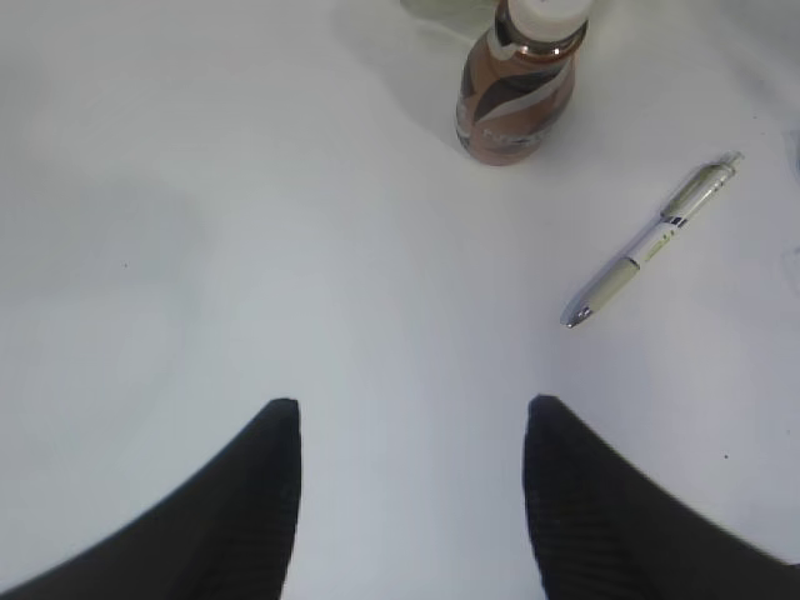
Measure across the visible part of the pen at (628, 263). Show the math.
True span: about 15.1 cm
Edge pixels: (568, 327), (735, 151)
Apparent span = sqrt((735 - 568)^2 + (327 - 151)^2) = 243 px
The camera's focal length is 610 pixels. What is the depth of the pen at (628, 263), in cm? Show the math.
Depth = focal length * true span / apparent span = 610 * 15.1 / 243 = 37.9 cm
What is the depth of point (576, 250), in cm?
38.2
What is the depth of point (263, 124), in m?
0.392
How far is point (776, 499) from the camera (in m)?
0.369
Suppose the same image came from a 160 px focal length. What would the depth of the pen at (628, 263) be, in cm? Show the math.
Depth = focal length * true span / apparent span = 160 * 15.1 / 243 = 9.9 cm
